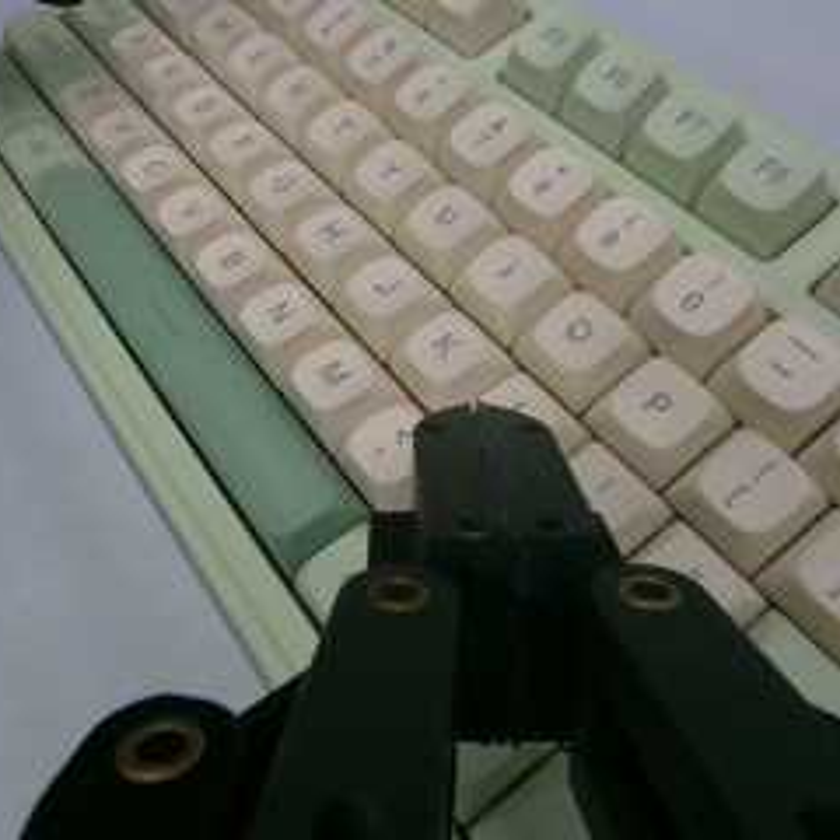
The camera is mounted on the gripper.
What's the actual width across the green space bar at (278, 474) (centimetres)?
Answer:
1.7cm
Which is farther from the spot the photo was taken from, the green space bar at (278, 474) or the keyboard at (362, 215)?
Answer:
the keyboard
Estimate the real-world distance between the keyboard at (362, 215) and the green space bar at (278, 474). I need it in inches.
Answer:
2.5in
